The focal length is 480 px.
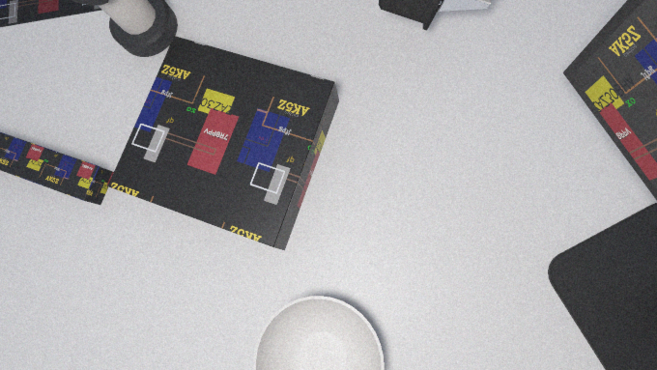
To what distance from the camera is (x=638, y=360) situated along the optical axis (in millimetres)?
516

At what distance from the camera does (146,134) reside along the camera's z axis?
56.5 cm

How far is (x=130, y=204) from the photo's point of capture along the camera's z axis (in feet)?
2.031

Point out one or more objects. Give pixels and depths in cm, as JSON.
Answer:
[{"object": "bowl", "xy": [318, 356], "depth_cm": 55.6}, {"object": "box", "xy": [228, 140], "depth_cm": 55.2}]

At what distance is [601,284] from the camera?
533 millimetres

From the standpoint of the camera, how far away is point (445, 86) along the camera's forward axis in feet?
1.981

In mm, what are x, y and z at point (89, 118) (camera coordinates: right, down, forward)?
(-330, -92, 649)

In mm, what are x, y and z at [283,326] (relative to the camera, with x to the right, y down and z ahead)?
(-51, 159, 548)

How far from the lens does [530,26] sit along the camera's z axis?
0.607 meters

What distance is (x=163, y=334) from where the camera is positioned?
583 millimetres

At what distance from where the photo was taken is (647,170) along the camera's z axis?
0.414 metres
